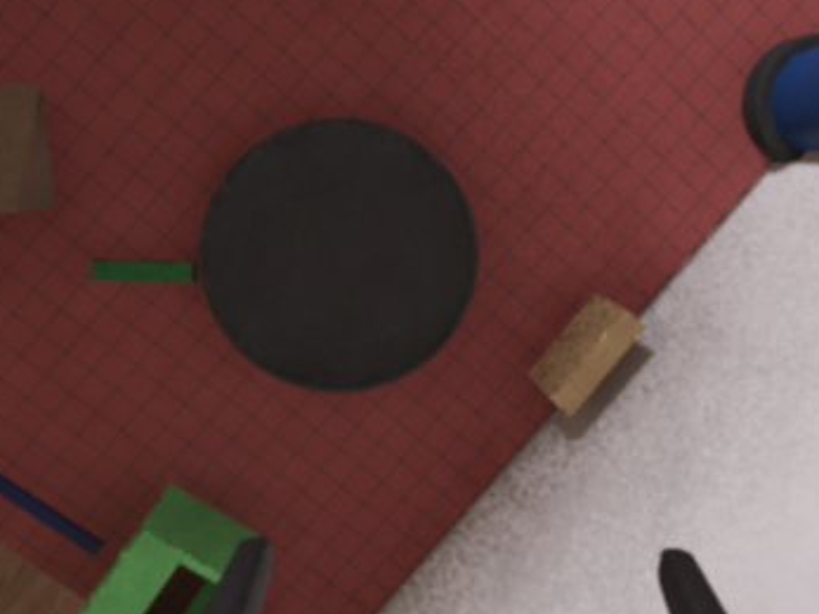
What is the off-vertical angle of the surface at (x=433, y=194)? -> 68°
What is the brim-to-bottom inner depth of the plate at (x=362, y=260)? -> 0.013 metres
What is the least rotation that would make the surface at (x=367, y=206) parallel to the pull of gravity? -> 90°
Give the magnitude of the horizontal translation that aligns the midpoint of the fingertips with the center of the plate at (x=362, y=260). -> 0.026 metres
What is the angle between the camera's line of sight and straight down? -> 12°
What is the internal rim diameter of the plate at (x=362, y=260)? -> 0.173 metres
